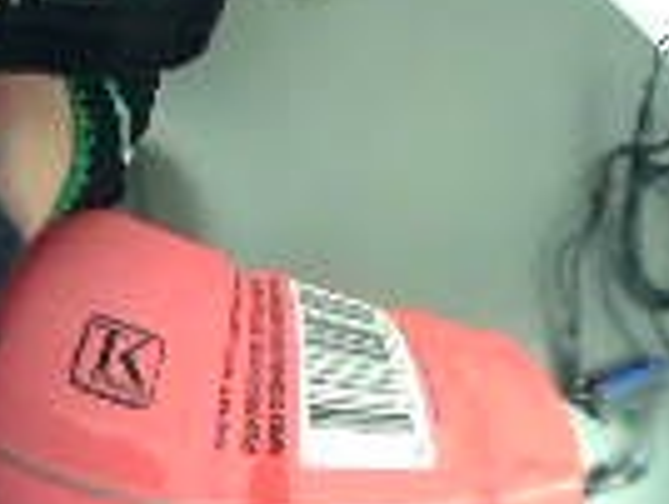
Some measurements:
Question: Depth to pixel <366, 52>, please. Answer in a sentence.
Answer: It's roughly 10.9 inches from the lens.

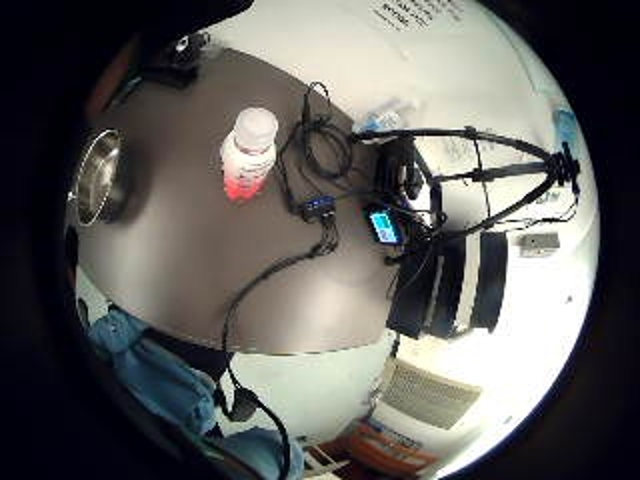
Question: Depth to pixel <353, 267>, please. Answer in a sentence.
Answer: It's roughly 16.5 inches from the lens.

